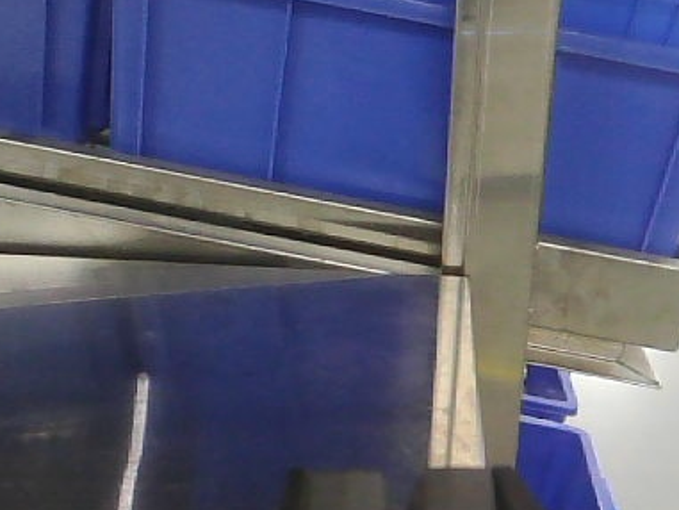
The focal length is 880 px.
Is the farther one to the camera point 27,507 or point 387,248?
point 387,248

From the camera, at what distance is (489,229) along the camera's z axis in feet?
1.937

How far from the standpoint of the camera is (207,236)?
2.103 ft

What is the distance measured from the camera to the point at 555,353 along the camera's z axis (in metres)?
0.698

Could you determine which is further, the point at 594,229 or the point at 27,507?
the point at 594,229

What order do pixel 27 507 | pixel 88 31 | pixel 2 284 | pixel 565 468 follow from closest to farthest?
pixel 27 507, pixel 2 284, pixel 88 31, pixel 565 468

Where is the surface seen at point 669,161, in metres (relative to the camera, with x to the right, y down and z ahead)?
(0.238, -0.068, 0.631)

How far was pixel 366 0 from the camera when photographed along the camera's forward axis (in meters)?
0.604

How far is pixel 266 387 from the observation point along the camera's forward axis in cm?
44.9

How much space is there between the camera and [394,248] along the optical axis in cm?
64.5

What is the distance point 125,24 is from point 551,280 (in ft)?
1.184

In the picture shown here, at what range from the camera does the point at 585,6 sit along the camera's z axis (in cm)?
61.2

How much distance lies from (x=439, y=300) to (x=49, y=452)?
0.263m

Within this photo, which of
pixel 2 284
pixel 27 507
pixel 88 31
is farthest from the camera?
pixel 88 31

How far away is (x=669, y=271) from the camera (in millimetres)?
654

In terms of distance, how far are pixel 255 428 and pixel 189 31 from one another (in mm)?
339

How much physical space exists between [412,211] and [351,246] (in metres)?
0.052

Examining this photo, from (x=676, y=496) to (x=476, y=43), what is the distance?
1438mm

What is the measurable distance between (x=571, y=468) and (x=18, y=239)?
853 mm

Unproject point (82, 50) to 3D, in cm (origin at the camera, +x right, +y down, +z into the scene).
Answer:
(-19.3, -15.4, 69.6)

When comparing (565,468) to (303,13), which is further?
(565,468)

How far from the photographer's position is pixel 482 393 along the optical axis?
606mm

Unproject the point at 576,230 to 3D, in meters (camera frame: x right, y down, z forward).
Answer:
(0.179, -0.018, 0.660)
